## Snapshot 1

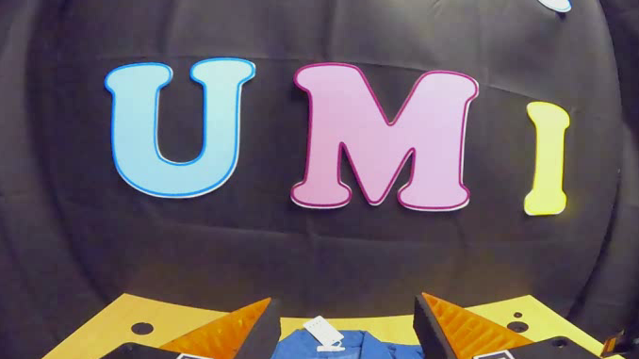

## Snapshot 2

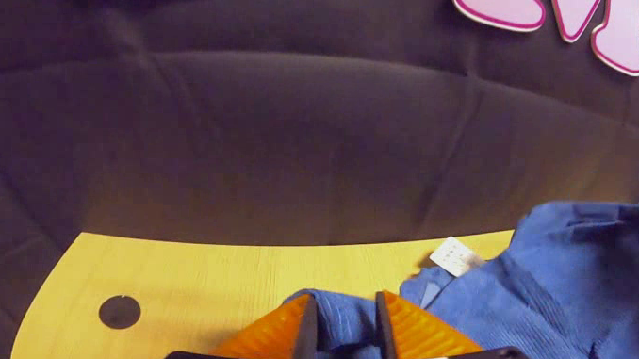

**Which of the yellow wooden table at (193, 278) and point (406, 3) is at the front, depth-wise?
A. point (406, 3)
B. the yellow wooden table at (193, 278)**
A.

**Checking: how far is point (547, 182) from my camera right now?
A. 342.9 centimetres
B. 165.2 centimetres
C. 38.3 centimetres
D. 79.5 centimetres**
C.

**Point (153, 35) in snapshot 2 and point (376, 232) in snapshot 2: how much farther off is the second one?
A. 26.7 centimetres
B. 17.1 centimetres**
B.

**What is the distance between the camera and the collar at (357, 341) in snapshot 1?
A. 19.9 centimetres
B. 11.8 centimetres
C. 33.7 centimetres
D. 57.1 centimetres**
D.

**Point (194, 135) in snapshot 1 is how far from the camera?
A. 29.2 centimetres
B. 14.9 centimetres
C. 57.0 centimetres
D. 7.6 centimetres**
C.

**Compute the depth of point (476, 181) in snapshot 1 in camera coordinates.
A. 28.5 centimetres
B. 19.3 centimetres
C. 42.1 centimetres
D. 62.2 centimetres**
D.

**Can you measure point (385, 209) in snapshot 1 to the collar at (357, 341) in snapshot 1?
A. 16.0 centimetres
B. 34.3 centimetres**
B.

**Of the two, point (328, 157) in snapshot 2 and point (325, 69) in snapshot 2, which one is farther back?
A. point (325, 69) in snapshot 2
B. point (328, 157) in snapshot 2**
B.

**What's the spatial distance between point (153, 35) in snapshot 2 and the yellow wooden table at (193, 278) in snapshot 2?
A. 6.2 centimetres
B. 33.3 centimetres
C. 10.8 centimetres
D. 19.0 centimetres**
B.

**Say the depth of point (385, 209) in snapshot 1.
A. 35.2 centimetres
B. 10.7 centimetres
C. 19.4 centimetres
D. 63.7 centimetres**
D.

